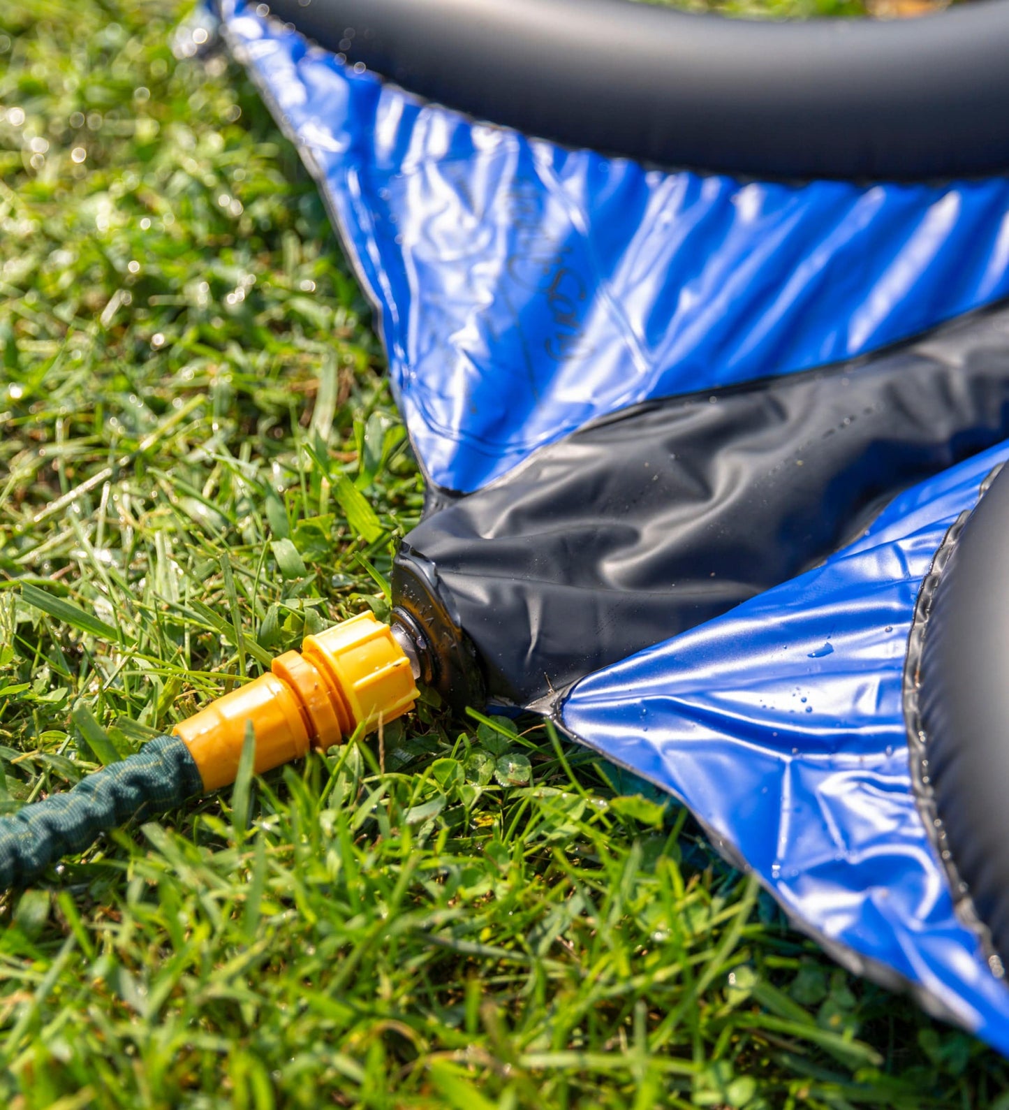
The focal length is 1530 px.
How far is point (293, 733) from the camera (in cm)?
44.3
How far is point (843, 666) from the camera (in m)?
0.442
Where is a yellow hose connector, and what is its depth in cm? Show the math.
Pixel: (304, 702)
Edges: (193, 755), (404, 653)
Span in the image = √((404 - 193)² + (755 - 653)²) = 234 px
Actual span ≈ 6.8 cm
Distance from the camera = focal length × actual span / span in the image = 1530 × 6.8 / 234 = 44.5 cm
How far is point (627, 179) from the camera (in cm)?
57.9
